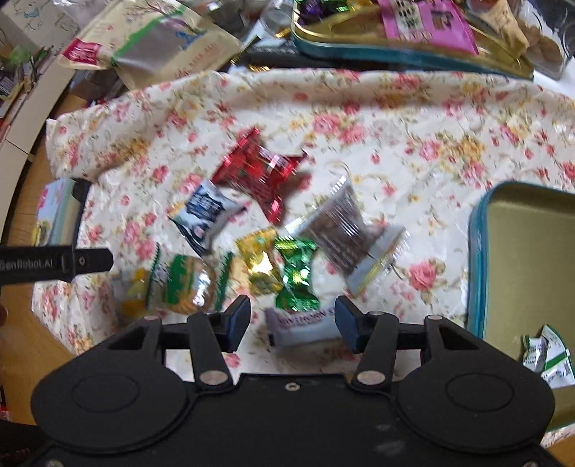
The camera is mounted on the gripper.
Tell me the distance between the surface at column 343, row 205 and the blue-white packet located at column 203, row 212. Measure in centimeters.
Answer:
11.9 cm
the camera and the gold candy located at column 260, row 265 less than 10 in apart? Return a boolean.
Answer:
True
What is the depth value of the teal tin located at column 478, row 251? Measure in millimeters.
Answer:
166 mm
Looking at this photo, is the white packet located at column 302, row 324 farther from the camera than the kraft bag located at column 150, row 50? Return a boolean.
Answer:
False
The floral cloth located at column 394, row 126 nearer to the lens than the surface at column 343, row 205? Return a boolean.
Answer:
False
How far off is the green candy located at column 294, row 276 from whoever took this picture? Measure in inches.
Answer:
8.1 in
